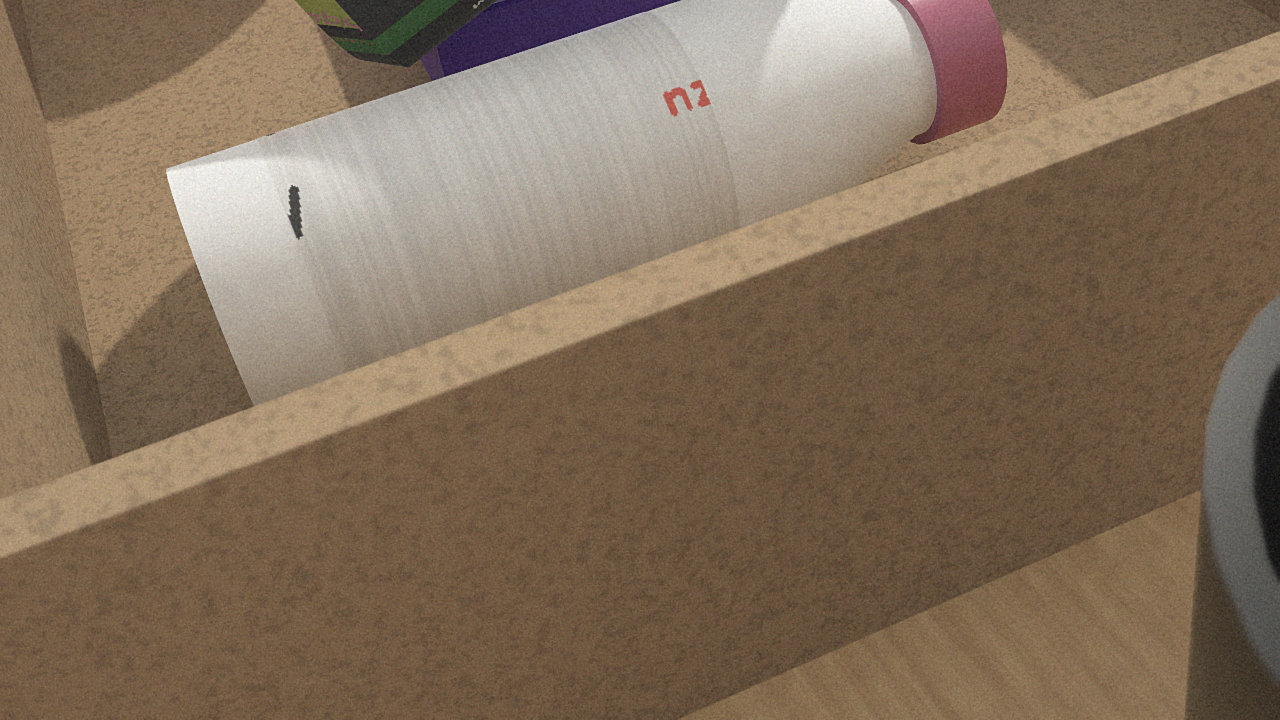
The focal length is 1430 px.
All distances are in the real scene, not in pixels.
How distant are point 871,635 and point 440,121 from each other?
0.10 meters

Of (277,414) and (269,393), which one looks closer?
(277,414)

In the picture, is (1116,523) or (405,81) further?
(405,81)

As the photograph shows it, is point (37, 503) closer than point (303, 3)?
Yes

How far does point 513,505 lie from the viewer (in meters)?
0.16

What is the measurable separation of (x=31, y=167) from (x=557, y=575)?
166 mm

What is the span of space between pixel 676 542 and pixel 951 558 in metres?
0.05

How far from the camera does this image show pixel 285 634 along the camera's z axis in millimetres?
157

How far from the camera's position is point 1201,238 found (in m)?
0.18

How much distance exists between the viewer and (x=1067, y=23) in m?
0.31

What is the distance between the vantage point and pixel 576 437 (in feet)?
0.51

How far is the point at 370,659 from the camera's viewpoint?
166 mm

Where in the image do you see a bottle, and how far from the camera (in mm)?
(564,169), 224 mm

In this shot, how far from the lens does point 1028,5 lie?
1.025ft

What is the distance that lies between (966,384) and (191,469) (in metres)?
0.09

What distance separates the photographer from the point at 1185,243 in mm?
177

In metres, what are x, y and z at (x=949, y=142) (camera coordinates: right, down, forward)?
(0.061, -0.043, 0.281)

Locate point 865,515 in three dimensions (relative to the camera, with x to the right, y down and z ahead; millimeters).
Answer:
(29, 20, 187)
